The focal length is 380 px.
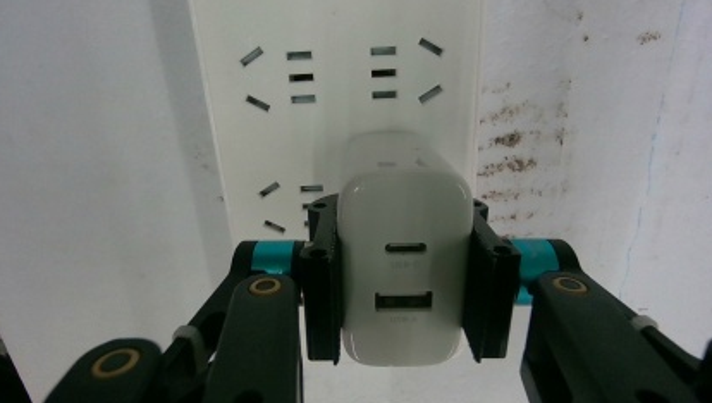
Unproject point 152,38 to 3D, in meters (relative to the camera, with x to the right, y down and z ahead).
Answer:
(-0.074, -0.059, 0.135)

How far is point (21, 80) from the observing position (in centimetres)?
14.0

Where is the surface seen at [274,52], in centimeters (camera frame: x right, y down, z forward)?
(-2.4, -4.4, 11.1)

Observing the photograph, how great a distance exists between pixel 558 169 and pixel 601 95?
0.104ft

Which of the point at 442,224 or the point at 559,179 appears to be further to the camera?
the point at 559,179

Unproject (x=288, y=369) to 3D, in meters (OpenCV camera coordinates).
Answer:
(-0.009, 0.023, 0.051)

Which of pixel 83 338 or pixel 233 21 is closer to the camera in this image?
pixel 233 21

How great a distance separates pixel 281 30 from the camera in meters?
0.109

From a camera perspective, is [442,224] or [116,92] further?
[116,92]

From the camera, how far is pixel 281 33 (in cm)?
10.9

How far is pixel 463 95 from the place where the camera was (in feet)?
0.380

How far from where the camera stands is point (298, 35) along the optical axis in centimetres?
10.9

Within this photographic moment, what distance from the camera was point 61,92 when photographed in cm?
14.1

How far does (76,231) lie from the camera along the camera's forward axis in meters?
0.162

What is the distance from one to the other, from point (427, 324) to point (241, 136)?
79 mm

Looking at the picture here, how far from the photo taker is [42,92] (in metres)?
0.141

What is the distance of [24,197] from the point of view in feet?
0.511

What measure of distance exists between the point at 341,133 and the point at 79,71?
10.4 centimetres

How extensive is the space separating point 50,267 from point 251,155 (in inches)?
4.83

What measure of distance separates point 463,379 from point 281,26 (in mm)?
183

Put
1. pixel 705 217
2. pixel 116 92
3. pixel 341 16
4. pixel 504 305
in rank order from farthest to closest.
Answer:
pixel 705 217
pixel 116 92
pixel 341 16
pixel 504 305

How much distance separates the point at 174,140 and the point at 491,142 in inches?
4.97

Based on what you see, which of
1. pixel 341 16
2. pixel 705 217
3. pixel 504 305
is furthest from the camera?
pixel 705 217
